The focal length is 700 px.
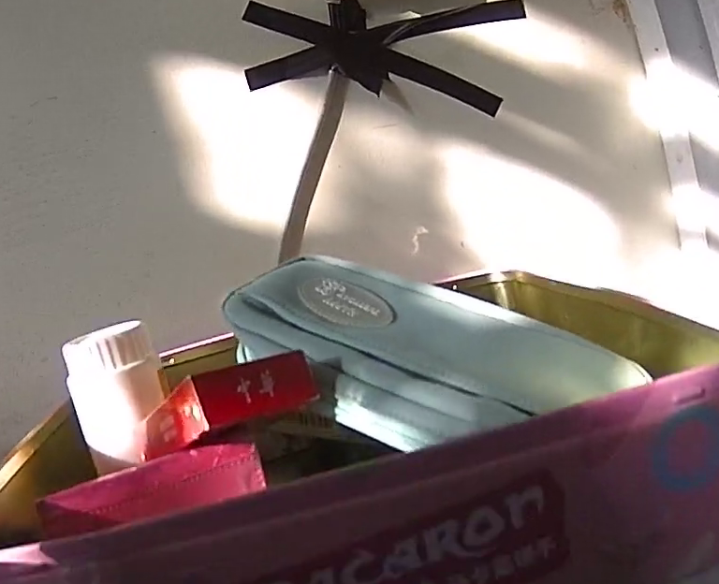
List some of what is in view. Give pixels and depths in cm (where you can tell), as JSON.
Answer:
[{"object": "dark red pouch", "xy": [156, 497]}, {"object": "pink macaron biscuit tin", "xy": [400, 558], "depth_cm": 18.6}, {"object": "red cigarette box", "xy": [250, 389], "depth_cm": 28.8}, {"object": "white bottle", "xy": [114, 389], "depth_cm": 32.3}, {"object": "light blue pencil case", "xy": [418, 361], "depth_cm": 30.5}]

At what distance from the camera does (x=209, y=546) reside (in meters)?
0.177

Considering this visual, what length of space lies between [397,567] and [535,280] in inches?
11.28

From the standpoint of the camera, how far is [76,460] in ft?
1.121

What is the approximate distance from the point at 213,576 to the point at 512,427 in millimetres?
93

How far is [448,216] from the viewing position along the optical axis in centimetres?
54.7

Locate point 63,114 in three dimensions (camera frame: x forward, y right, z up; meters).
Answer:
(0.492, -0.218, 0.146)

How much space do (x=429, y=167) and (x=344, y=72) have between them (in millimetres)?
97

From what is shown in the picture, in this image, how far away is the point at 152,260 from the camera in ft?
1.698

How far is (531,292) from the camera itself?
45.0cm

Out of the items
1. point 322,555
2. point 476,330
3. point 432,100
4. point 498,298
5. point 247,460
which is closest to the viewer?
point 322,555

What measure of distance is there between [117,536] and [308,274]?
0.222 metres

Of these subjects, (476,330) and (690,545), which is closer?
(690,545)

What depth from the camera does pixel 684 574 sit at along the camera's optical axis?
20.2 cm

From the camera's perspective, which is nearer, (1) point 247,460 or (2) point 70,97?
(1) point 247,460

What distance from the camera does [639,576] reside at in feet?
0.652

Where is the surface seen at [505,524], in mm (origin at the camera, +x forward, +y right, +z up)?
(189, 43, -64)

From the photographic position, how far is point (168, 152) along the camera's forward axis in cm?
50.9
